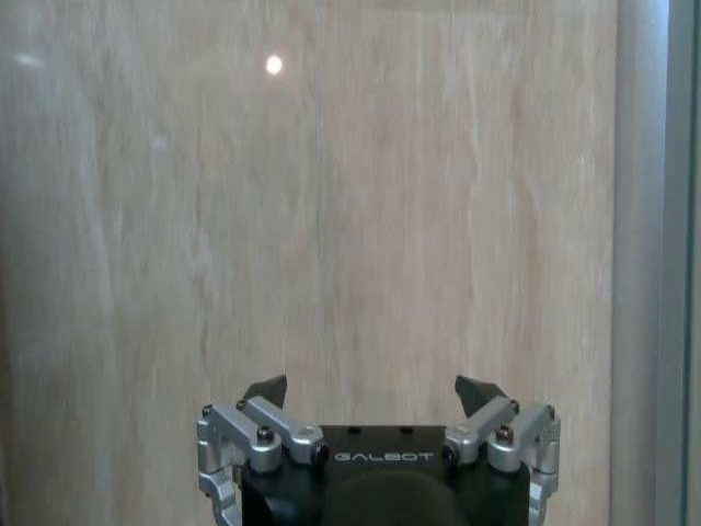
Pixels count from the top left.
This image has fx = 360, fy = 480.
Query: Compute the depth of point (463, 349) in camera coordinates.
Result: I'd say 29.6 centimeters.
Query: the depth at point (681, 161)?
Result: Close to 26.8 centimeters.
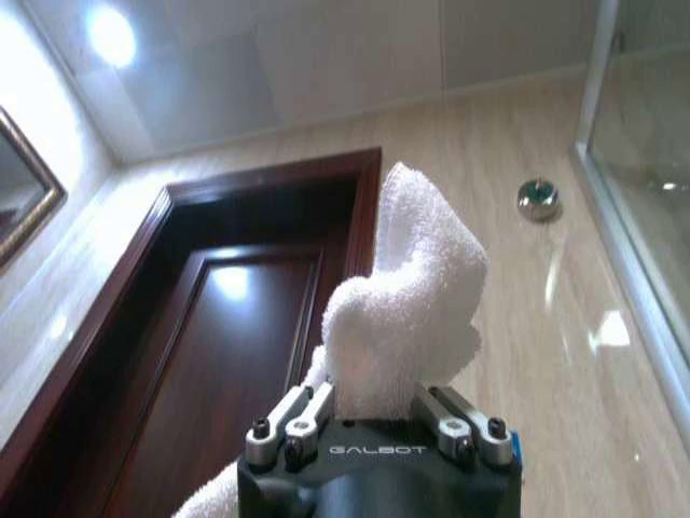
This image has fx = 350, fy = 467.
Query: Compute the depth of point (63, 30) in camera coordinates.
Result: I'd say 130.9 centimeters.
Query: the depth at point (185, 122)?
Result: Close to 144.1 centimeters.
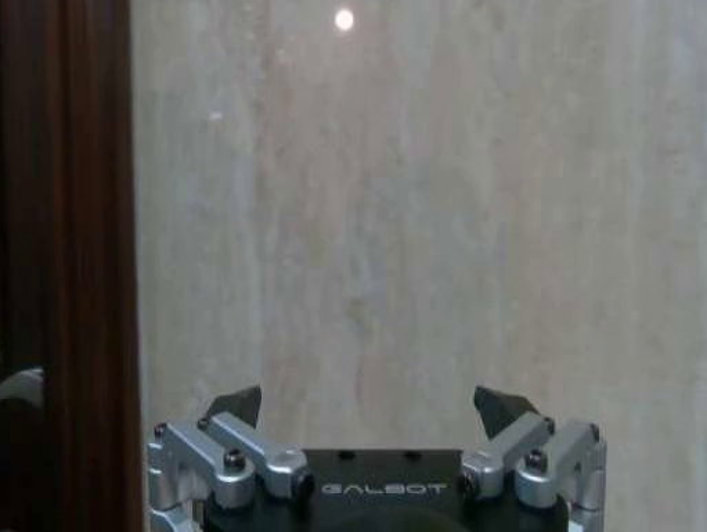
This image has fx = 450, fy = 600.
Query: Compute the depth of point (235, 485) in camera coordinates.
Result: I'd say 11.9 centimeters.
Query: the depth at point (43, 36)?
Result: Close to 28.6 centimeters.
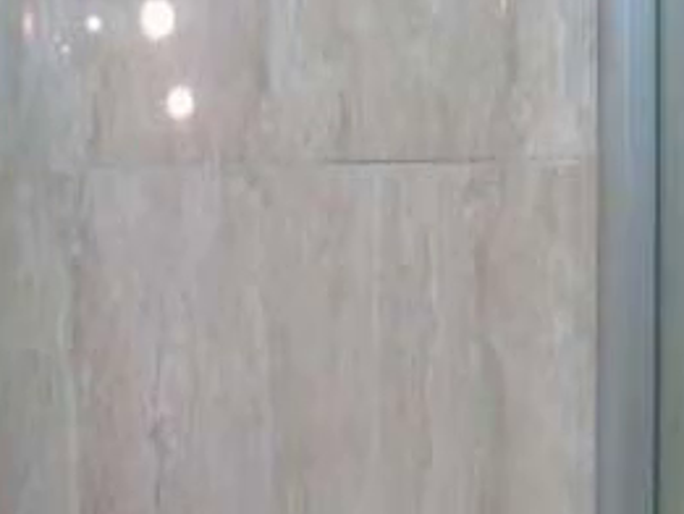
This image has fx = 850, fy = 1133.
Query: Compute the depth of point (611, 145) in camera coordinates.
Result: I'd say 71.0 centimeters.
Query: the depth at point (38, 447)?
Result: Close to 64.4 centimeters.
